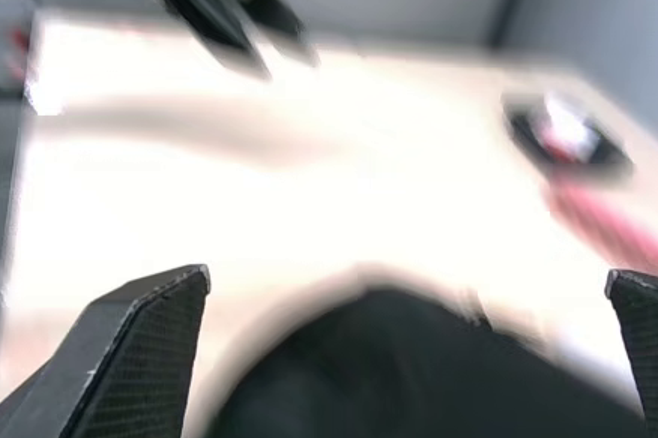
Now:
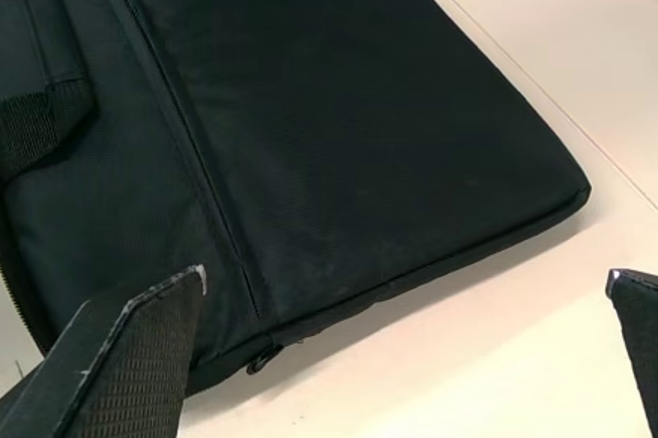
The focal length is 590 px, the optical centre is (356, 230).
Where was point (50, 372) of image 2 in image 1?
on the gripper
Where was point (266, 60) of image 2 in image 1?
[430, 433]
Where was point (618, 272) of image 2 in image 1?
on the gripper
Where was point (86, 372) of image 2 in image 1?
on the gripper
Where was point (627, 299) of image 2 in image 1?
on the gripper
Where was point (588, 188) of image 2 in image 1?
out of view
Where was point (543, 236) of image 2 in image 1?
out of view
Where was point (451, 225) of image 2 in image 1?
out of view
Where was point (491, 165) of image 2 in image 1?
out of view
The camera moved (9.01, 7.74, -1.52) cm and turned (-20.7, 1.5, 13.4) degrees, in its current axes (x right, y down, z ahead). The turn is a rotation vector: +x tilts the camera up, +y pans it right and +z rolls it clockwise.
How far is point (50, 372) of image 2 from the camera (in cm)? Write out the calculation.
Same point in image 1: it moves with the camera, so can't triangulate
Depth by eye ≈ 6.6 cm
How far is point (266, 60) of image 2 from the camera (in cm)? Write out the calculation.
Same point in image 1: (430, 433)
Lens distortion: small
Corrected for the turn = (430, 433) rotated by (20.7, -1.5, -13.4) degrees = (430, 194)
Disparity in x = 430 - 266 = 164 px
Pixels from centre = 430 - 356 = 74 px
Depth = (focal length * move right - pixels from centre * move ahead) / disparity = (590 * 9.01 - 74 * (-1.52)) / 164 = (5315.9 - (-112.48)) / 164 = 5428.38 / 164 = 33.1 cm
